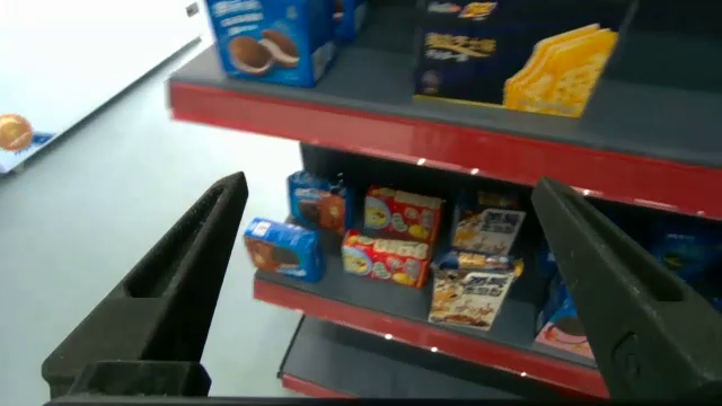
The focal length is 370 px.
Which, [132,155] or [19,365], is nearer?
[19,365]

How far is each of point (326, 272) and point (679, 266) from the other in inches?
22.75

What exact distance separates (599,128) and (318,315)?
0.529 metres

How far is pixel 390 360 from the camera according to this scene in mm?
930

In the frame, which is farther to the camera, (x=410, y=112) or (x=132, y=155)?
(x=132, y=155)

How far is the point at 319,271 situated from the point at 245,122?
341 millimetres

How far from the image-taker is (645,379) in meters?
0.075

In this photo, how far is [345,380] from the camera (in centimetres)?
90.1

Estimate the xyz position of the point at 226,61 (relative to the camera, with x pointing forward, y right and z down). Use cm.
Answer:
(39.3, -14.4, -15.7)

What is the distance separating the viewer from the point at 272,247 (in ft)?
2.058

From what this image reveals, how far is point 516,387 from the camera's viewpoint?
2.880 feet

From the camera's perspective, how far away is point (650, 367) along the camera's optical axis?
2.92 inches

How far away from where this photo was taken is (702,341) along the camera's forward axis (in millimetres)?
69

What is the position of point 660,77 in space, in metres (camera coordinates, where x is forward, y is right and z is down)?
(0.394, 0.324, -0.142)

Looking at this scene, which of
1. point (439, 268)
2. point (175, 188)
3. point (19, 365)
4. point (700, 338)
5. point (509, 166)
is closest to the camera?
point (700, 338)

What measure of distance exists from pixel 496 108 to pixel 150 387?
1.180 ft

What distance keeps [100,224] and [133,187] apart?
223mm

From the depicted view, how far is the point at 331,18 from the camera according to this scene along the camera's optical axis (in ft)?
1.295

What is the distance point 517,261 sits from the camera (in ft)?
1.767

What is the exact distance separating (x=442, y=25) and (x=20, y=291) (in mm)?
1661

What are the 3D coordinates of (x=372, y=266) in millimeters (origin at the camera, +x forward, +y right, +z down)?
(651, 22, 103)

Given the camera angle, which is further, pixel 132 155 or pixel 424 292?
pixel 132 155

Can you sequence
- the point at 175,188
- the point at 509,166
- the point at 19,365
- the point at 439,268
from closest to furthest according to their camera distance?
the point at 509,166
the point at 439,268
the point at 19,365
the point at 175,188
